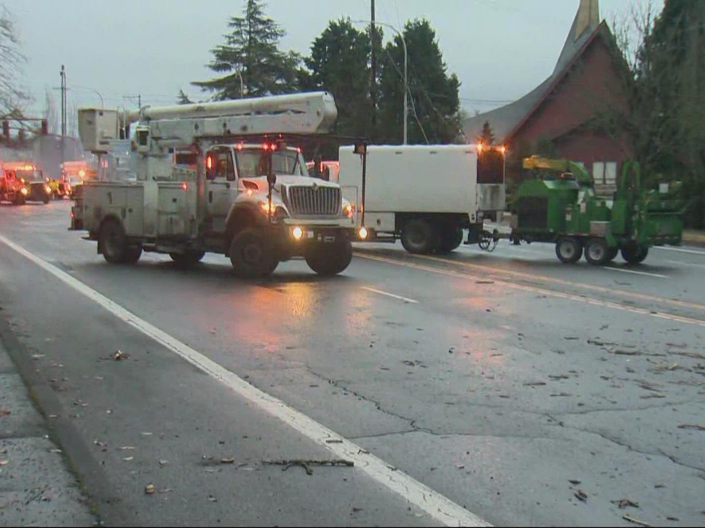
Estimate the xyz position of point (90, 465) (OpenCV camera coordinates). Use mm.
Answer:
(-1777, 1371, 6607)

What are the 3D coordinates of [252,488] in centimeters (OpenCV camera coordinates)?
(-64, 143, 619)

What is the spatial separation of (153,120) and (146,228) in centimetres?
367

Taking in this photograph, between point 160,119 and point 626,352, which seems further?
point 160,119

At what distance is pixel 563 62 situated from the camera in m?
64.2

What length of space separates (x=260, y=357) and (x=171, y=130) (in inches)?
522

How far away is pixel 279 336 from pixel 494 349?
2716 millimetres

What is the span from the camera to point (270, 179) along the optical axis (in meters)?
18.9

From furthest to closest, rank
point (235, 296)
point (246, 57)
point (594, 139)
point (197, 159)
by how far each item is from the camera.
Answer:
point (246, 57) > point (594, 139) > point (197, 159) > point (235, 296)

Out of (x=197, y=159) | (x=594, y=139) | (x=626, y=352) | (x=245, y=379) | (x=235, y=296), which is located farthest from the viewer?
(x=594, y=139)

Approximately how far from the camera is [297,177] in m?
19.9

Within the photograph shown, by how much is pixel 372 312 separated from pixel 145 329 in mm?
3637

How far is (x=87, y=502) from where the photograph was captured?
231 inches

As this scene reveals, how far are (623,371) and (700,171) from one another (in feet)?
102

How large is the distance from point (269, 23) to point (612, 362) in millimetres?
69832

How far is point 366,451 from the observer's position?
23.3ft

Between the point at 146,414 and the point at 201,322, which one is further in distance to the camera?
the point at 201,322

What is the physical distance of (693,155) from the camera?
3899cm

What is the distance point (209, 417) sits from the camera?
8019 millimetres

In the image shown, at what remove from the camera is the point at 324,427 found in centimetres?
779

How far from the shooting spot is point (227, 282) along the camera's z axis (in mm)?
18710

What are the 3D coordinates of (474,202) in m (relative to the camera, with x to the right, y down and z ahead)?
(3.31, -1.67, 26.53)

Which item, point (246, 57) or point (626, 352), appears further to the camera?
point (246, 57)
